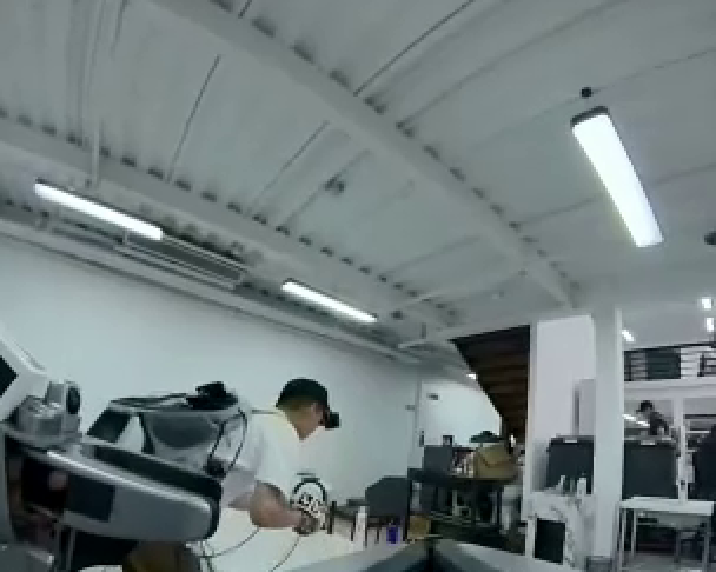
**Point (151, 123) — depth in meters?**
2.62

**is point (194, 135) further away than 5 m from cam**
No

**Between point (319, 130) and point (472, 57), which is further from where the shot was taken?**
point (319, 130)

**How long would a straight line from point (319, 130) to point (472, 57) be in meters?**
1.13

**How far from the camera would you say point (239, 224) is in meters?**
3.56

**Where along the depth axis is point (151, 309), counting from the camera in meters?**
4.52

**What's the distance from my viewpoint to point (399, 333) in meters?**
5.35

